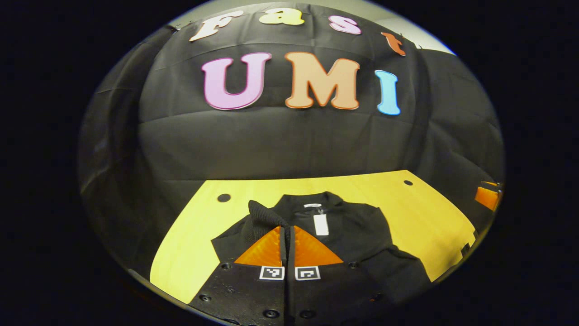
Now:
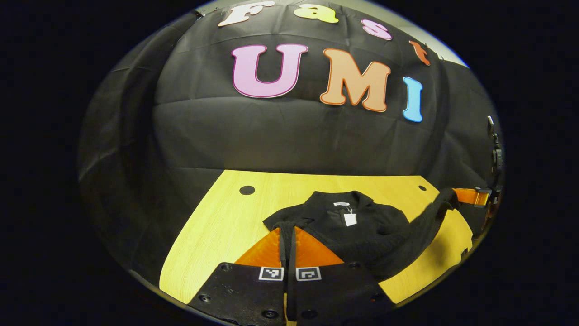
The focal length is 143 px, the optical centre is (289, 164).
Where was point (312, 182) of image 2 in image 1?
[287, 186]
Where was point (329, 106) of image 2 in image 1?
[297, 109]
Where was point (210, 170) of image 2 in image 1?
[193, 182]
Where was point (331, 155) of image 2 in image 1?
[306, 158]
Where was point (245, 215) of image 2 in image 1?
[221, 220]
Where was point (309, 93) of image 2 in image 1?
[276, 99]
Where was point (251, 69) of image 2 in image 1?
[220, 82]
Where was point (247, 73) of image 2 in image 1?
[217, 86]
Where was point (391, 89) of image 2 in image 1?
[361, 85]
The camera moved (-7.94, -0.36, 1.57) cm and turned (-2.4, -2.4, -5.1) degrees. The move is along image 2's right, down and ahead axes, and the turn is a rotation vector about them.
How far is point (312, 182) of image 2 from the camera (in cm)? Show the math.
In image 1: (287, 186)
Lens distortion: small
Without the rotation = (287, 186) rotated by (2.4, 2.4, 5.1) degrees = (291, 180)
Disparity in x = 291 - 312 = -21 px
Pixels from centre = 291 - 289 = 2 px
Depth = (focal length · move right - pixels from centre · move ahead) / disparity = (143 · (-7.94) - 2 · 1.57) / (-21) = (-1135.42 - 3.14) / (-21) = -1138.56 / (-21) = 54.2 cm
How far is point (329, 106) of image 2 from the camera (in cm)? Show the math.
In image 1: (297, 109)
Lens distortion: too large to triangulate
Estimated depth ≈ 47.9 cm
